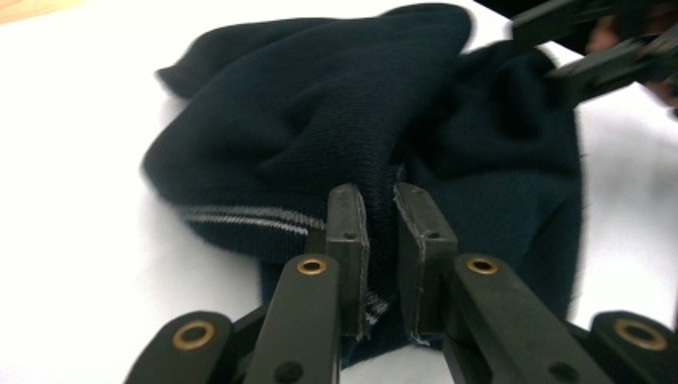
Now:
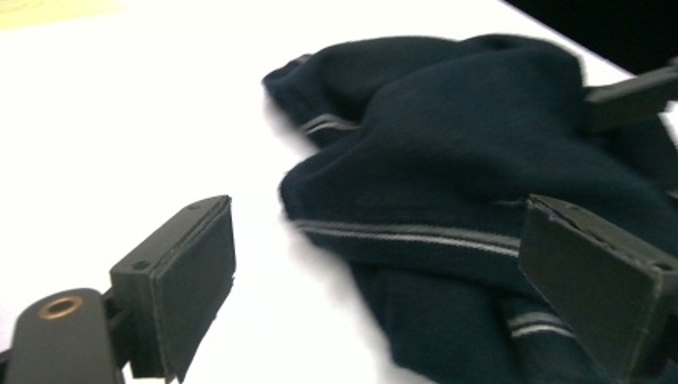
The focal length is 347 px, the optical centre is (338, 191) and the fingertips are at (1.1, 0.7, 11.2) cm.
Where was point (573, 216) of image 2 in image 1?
[407, 197]
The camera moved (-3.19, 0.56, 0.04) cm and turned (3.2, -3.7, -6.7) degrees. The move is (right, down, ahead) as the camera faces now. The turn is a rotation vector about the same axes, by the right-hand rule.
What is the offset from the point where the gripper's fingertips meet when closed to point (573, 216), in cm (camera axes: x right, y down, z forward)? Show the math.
Match in image 1: (407, 197)
Lens distortion: small
Without the rotation = (407, 197) rotated by (-3.2, 3.7, 6.7) degrees = (429, 226)
Parallax in x = 429 − 573 = -144 px
Pixels from centre = 429 − 338 = 91 px
Depth = (focal length × move right − pixels from centre × move ahead) ÷ parallax = (347 × (-3.19) − 91 × 0.04) ÷ (-144) = (-1106.93 − 3.64) ÷ (-144) = -1110.57 ÷ (-144) = 7.7 cm
Right of the camera = (x − centre x) × depth ÷ focal length = (573 − 338) × 7.7 ÷ 347 = 5.2 cm
Down from the camera = (y − centre y) × depth ÷ focal length = (216 − 191) × 7.7 ÷ 347 = 0.6 cm
Offset = (right, down, depth) − fingertips = (5.2, 0.6, 7.7) − (1.1, 0.7, 11.2) = (4.1, -0.1, -3.5) cm
Between the fingers? maybe
